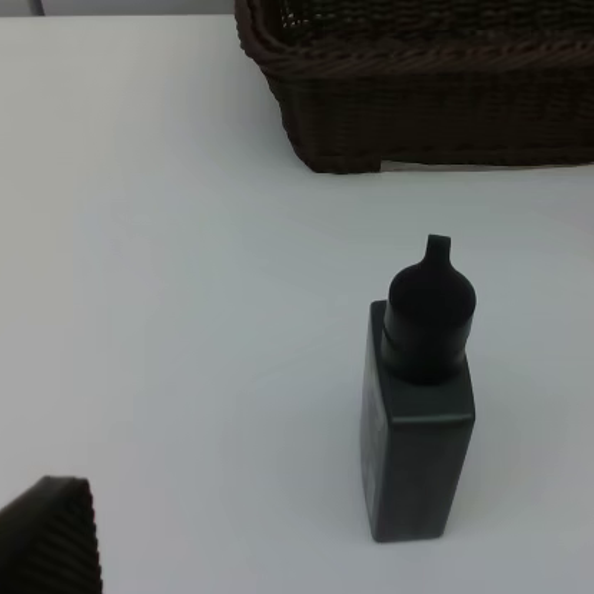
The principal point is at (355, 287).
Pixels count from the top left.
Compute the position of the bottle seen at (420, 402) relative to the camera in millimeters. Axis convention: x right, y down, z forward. (22, 39, 295)
